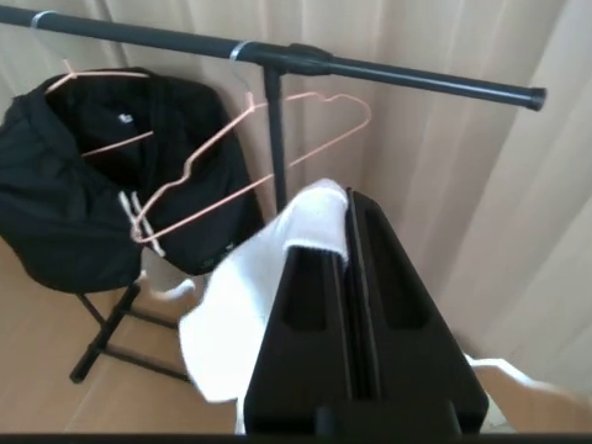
Say how far the surface at (176, 56) is from the surface at (33, 291). Measure in meters. 1.373
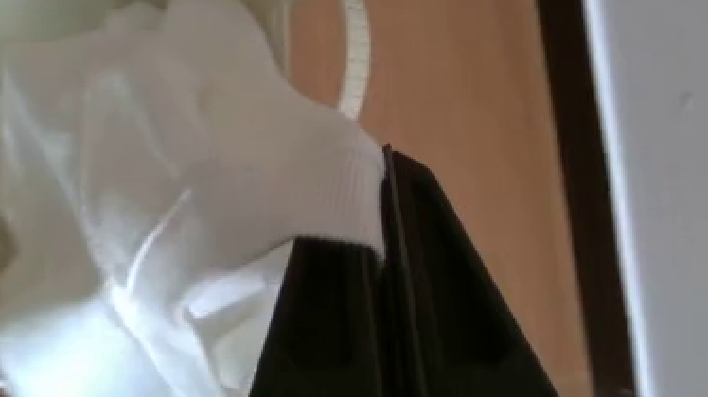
Say how far the surface at (557, 356) is from the surface at (525, 97). Measure in meters. 0.349
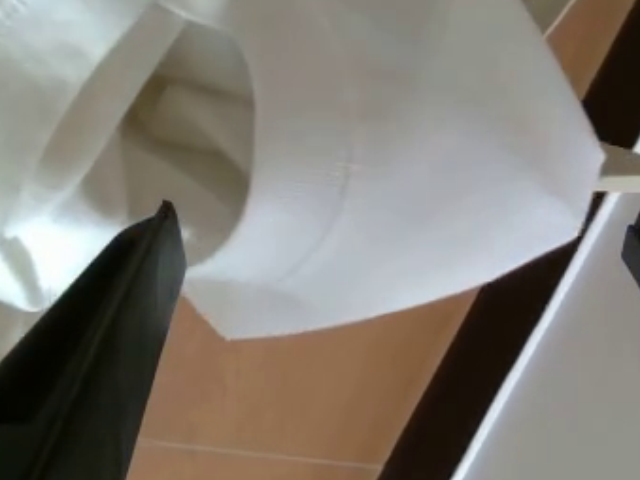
Say how far the surface at (610, 104) is from the surface at (471, 441). Measure in meters. 0.430
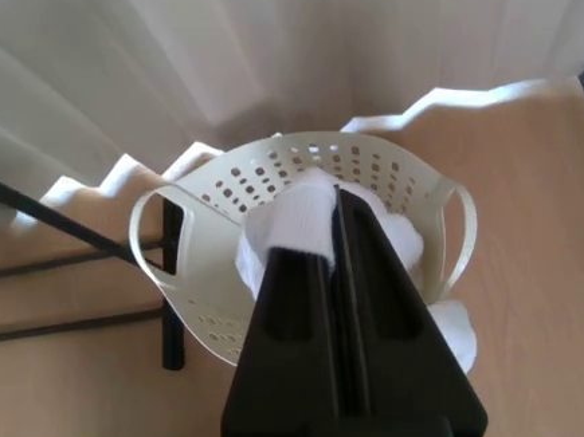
Say how far the surface at (203, 188) is from the surface at (191, 345). Measure in meters. 0.398
